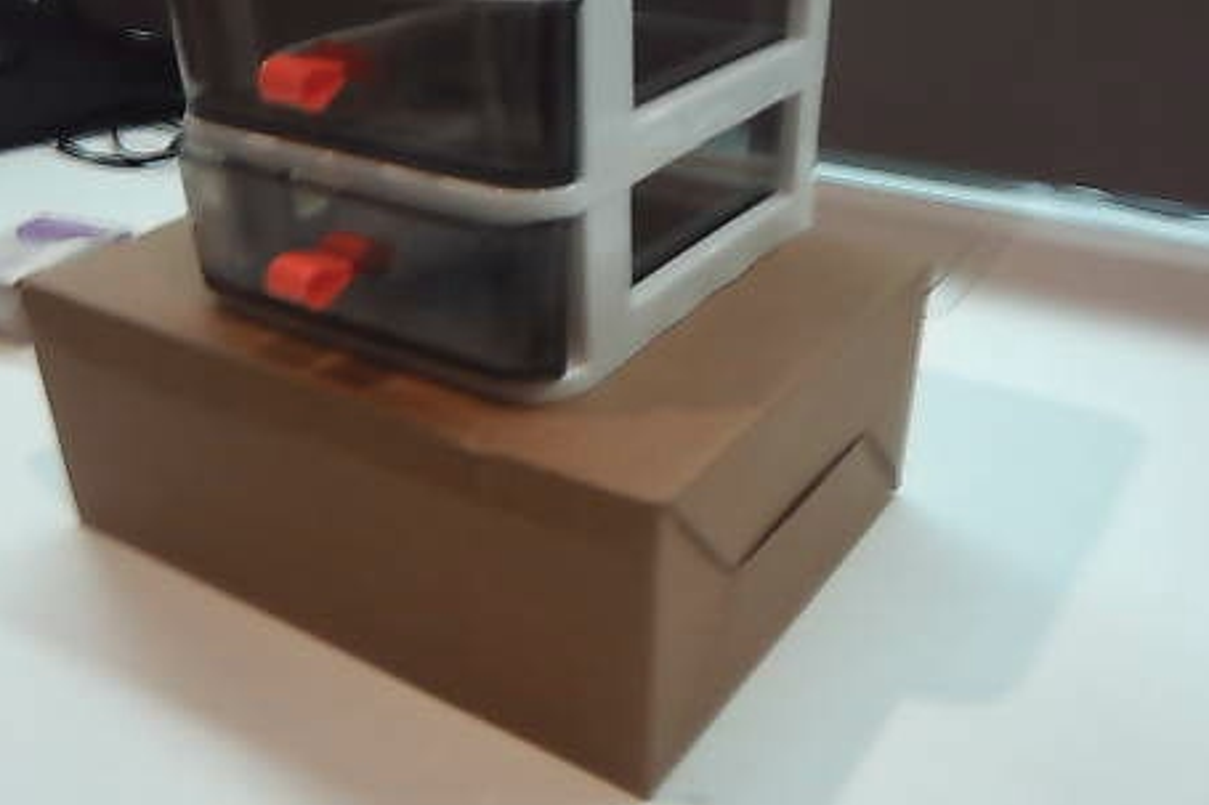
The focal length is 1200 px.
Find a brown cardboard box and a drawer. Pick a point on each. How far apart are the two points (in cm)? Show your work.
Brown cardboard box: at (583, 567), depth ≈ 28.0 cm
Drawer: at (461, 290), depth ≈ 29.6 cm
Gap across the image ≈ 7.2 cm
Depth gap = 29.6 − 28.0 = 1.6 cm
Total distance = √(gap across the image² + depth gap²) = √(7.2² + 1.6²) = 7.4 cm
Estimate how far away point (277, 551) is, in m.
0.354
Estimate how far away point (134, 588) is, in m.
0.389
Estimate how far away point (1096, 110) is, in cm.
62.6
